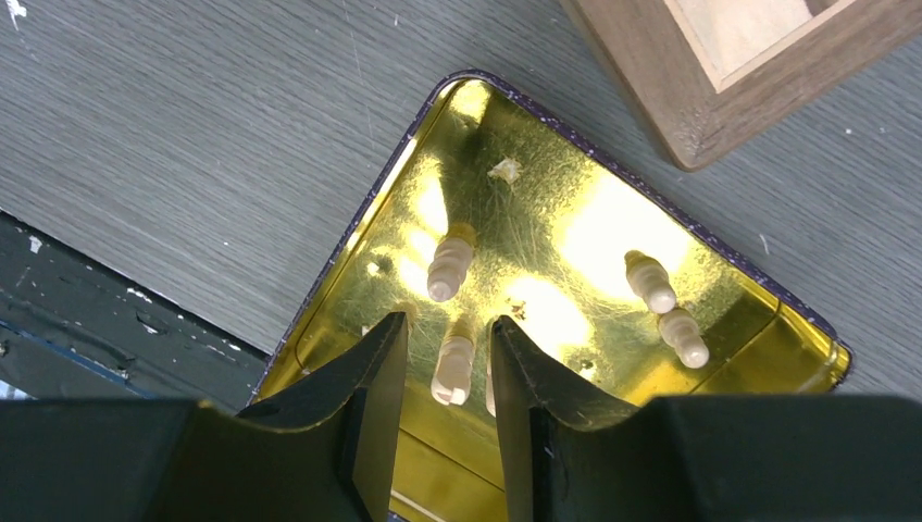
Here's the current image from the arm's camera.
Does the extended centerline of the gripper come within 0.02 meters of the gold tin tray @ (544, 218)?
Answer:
No
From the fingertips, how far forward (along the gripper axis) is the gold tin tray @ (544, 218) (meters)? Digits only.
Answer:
0.064
